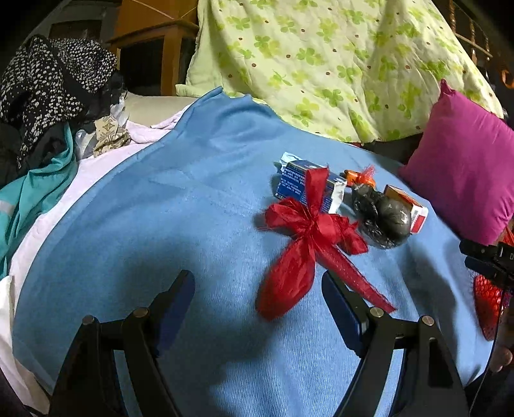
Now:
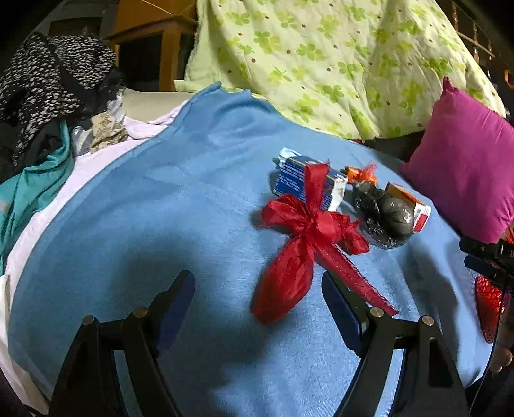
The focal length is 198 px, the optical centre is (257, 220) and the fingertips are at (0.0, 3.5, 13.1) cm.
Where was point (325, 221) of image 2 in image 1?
[325, 223]
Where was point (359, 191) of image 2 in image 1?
[358, 194]
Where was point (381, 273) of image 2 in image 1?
[380, 273]
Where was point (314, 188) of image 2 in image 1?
[315, 191]
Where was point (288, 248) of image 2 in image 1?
[290, 249]
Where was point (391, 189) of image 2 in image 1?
[389, 192]
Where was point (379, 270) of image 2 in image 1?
[378, 270]
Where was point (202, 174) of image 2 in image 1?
[205, 178]
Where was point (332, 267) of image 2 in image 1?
[332, 267]
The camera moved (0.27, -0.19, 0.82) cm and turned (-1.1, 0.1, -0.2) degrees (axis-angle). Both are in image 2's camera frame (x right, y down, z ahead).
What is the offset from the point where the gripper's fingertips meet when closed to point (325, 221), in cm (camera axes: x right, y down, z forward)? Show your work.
Same point in image 1: (325, 223)
Lens distortion: small
Corrected for the turn = (325, 223) rotated by (1.1, -0.1, 0.2) degrees = (325, 219)
Parallax in y = 219 - 221 = -2 px, too small to triangulate
Depth by eye: about 20.1 cm
Right of the camera: about 7.3 cm
Down from the camera: about 0.1 cm
Offset = (right, down, depth) - fingertips = (7.3, 0.1, 20.1) - (0.0, 3.5, 13.1) = (7.3, -3.4, 7.0) cm
Between the fingers? no
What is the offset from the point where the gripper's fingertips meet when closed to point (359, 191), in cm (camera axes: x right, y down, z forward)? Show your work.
Same point in image 1: (358, 194)
Lens distortion: too large to triangulate
Depth by eye: about 26.5 cm
Right of the camera: about 15.3 cm
Down from the camera: about -4.3 cm
Offset = (right, down, depth) - fingertips = (15.3, -4.3, 26.5) - (0.0, 3.5, 13.1) = (15.3, -7.8, 13.4) cm
Between the fingers? no
